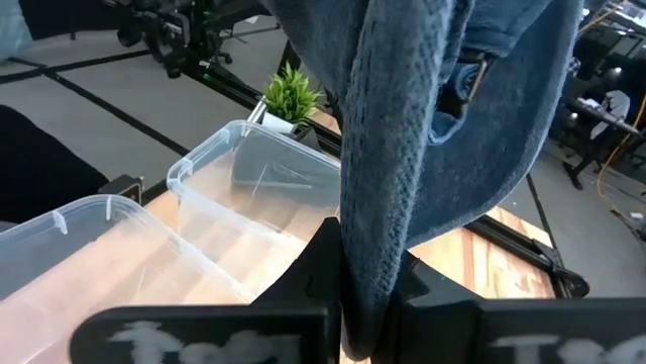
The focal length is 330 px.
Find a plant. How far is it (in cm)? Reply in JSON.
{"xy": [290, 99], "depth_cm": 66.1}
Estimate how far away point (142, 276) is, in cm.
40.4
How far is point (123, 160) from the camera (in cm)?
185.1
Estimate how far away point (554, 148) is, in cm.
448.6
